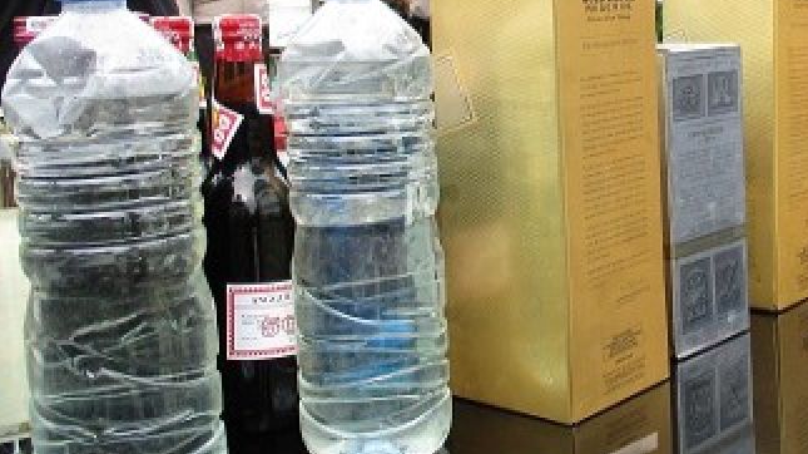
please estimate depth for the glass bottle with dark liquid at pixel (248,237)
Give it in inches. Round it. Depth: 46 inches.
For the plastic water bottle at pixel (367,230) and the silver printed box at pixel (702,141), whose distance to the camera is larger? The silver printed box.
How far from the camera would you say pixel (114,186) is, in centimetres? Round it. Estimated at 107 centimetres.
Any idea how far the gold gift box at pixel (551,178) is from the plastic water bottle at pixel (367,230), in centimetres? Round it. approx 14 centimetres
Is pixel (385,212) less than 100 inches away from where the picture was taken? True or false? true
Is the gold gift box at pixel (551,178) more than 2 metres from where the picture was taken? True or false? false
